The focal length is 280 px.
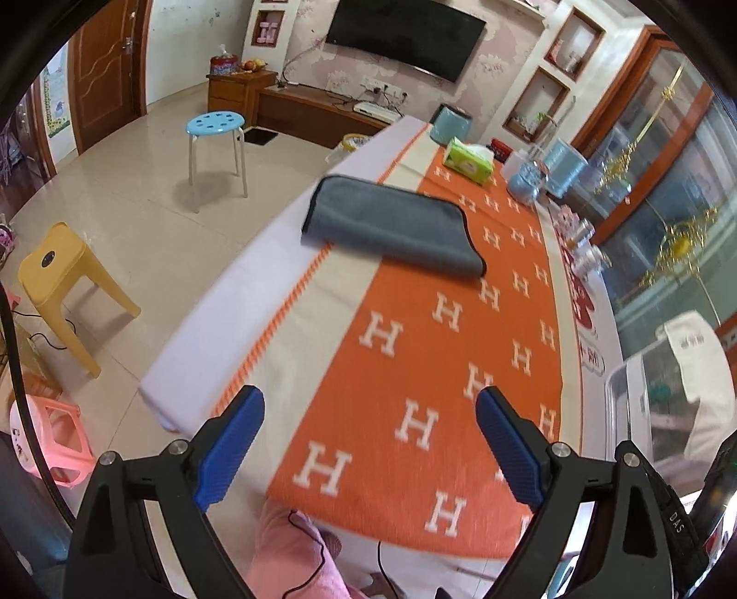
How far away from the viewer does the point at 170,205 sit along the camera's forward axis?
4.123 ft

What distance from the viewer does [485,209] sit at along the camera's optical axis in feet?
2.027

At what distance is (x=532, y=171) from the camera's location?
665 mm

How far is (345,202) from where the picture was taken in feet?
1.444

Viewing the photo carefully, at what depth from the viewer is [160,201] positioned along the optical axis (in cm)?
124.9

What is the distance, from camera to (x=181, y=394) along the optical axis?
23.4 cm

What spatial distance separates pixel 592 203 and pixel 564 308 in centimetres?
97.0

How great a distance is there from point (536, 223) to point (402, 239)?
21.92 inches

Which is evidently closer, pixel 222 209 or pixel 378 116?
pixel 222 209

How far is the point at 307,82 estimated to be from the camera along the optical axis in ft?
5.966

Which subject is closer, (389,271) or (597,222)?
(389,271)

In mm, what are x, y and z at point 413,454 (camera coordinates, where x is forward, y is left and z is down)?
(278, -50, 154)

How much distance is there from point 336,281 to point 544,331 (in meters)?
0.391

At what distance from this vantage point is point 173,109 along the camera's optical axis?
1819 millimetres

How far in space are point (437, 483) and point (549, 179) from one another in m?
0.956

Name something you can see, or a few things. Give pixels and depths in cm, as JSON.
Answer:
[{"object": "folded grey towel", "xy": [392, 226], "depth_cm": 43.6}, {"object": "orange H-patterned runner", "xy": [452, 350], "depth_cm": 36.5}, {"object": "bench", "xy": [221, 314], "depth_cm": 29.3}]

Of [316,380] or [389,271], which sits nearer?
[316,380]

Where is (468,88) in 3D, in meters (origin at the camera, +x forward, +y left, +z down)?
(1.550, -0.765, -1.688)
